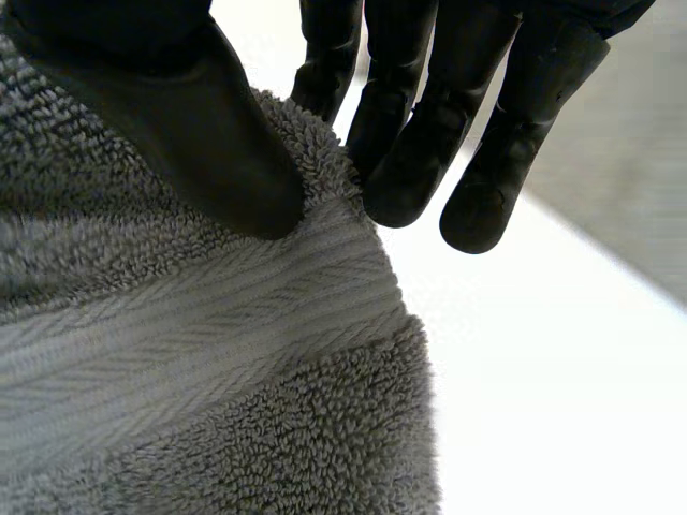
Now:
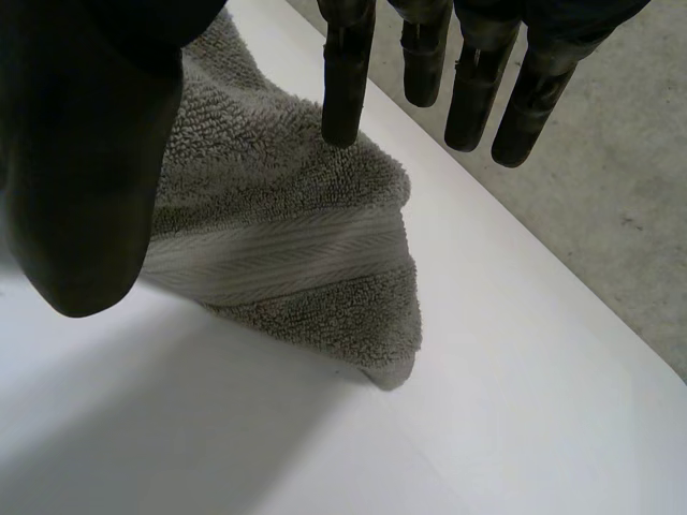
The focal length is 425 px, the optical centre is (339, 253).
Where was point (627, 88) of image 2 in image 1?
out of view
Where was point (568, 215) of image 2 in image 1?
out of view
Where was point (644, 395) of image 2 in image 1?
out of view
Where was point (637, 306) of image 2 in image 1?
out of view
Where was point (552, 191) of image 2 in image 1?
out of view
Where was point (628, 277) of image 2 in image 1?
out of view
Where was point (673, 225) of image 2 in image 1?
out of view
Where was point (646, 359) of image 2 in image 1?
out of view
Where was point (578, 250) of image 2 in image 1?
out of view
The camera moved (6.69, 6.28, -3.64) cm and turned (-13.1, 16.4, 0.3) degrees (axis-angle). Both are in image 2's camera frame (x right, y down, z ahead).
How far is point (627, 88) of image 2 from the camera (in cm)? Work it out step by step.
Same point in image 1: out of view, so can't triangulate
Estimated depth ~ 57.1 cm
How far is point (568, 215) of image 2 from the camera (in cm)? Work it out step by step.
Same point in image 1: out of view, so can't triangulate
Estimated depth ~ 64.6 cm
